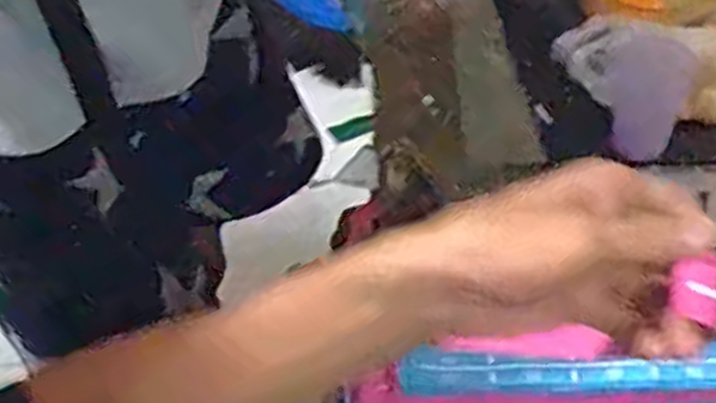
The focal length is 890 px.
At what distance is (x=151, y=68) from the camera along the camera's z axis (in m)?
0.86

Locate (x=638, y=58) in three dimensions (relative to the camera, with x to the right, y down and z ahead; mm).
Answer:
(294, -151, 908)

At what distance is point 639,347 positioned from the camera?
369mm

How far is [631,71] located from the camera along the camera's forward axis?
915 millimetres

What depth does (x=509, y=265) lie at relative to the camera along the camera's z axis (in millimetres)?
370

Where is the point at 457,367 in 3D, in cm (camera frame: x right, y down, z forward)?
(7.5, 12.4, 65.7)

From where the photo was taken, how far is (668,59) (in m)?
0.90

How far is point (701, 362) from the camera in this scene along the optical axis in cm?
65.4

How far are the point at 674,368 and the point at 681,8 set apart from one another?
21.14 inches

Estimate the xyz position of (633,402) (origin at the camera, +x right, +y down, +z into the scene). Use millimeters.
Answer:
(220, 160, 683)

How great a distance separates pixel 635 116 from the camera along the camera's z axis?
929 mm

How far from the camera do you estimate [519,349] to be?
67.1 cm

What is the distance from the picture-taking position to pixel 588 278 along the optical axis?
1.255 feet
